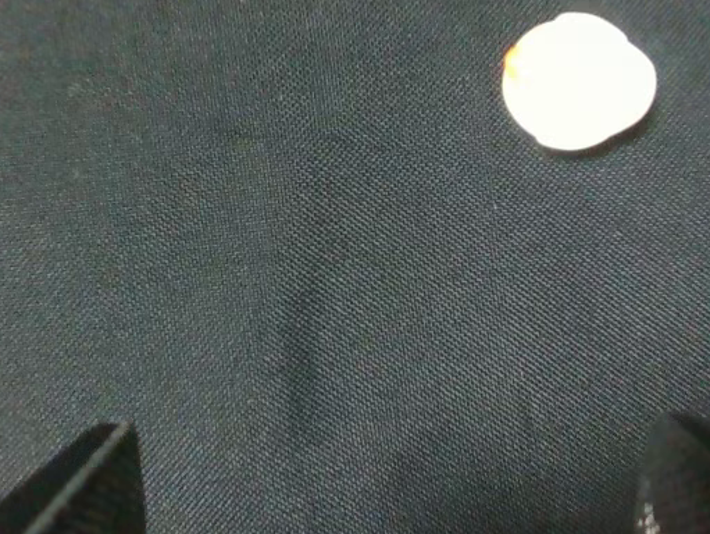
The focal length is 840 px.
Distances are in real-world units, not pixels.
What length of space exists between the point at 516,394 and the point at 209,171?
13.7 centimetres

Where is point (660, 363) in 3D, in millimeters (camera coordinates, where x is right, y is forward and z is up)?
(110, 305, -35)

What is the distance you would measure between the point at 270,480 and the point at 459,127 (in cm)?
14.4

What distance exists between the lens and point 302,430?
0.991 ft

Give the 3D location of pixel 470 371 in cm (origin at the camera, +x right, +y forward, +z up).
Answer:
(4.2, 30.3, -3.8)

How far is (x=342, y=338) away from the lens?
0.996 ft

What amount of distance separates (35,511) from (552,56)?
22.9cm

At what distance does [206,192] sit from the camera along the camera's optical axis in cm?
30.4

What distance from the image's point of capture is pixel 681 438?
112 millimetres

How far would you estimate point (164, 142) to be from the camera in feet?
0.997

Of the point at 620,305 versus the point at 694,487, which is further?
the point at 620,305

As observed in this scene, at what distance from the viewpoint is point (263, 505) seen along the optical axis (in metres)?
0.302

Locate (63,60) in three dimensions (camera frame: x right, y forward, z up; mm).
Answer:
(-104, 304, 73)

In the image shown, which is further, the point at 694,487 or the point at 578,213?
the point at 578,213

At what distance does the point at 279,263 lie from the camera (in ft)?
0.988

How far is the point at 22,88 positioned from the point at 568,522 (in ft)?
0.816

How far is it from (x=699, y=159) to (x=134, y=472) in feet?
0.824

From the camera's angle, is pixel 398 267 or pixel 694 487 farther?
pixel 398 267

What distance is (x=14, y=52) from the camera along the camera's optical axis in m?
0.303

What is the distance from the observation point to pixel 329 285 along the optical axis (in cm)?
30.4

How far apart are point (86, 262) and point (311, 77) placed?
104 millimetres
